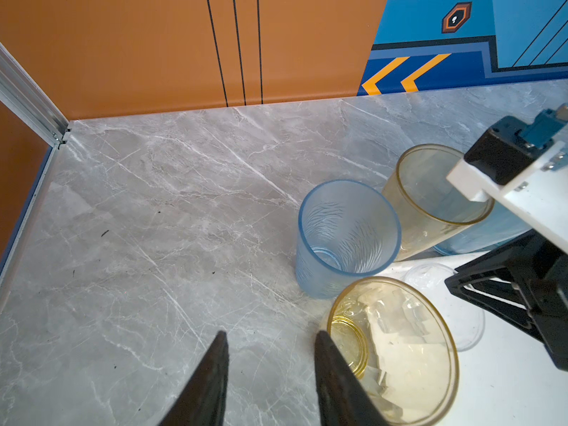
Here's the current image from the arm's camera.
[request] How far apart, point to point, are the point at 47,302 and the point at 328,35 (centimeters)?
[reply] approx. 55.5 centimeters
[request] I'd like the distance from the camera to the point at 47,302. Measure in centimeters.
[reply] approx. 28.9 centimeters
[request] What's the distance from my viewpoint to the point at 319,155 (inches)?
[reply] approx. 16.3 inches
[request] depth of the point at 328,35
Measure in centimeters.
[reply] approx. 40.8 centimeters
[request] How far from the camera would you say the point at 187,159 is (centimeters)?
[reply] approx. 39.8 centimeters
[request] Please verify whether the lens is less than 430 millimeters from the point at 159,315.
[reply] yep
